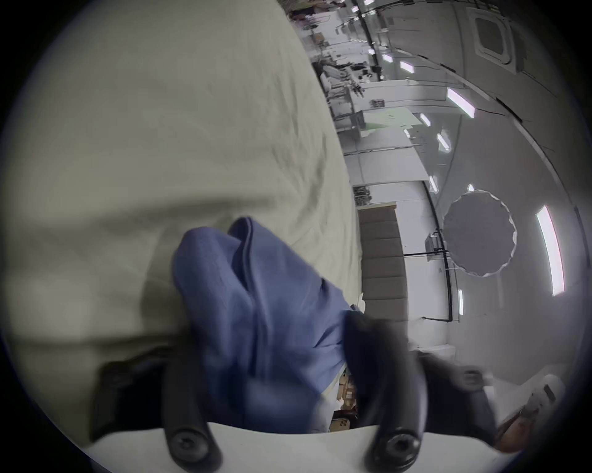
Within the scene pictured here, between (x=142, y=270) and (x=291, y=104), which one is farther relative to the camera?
(x=291, y=104)

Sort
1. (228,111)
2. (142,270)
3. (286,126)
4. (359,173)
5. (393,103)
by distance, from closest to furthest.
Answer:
(142,270) → (228,111) → (286,126) → (359,173) → (393,103)

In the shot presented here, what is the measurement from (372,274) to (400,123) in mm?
3570

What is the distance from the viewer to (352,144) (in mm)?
3476

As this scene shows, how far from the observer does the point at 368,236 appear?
1.356 metres

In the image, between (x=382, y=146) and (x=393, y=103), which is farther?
(x=393, y=103)

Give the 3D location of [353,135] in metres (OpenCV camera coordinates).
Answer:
(1.386, -2.451, 3.626)

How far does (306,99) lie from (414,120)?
417.9cm

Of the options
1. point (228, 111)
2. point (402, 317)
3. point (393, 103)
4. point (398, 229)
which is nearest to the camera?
point (228, 111)

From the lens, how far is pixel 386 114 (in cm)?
316.1

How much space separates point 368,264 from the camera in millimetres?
1250

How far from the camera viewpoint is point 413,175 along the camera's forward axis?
2.504 meters

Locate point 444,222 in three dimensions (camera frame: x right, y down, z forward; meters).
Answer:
(1.483, -0.152, 1.331)

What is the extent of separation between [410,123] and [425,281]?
17.138ft

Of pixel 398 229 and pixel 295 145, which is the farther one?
pixel 398 229

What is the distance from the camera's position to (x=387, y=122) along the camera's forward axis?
2966 mm

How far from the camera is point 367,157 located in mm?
3142

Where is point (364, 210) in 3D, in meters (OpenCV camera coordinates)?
(0.617, -0.239, 1.482)

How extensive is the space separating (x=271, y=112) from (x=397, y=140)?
4.158 meters

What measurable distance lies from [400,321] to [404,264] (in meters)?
0.416

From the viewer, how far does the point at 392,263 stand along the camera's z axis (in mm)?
1179

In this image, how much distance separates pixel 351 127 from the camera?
327.5 centimetres

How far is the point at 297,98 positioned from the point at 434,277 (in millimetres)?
7121
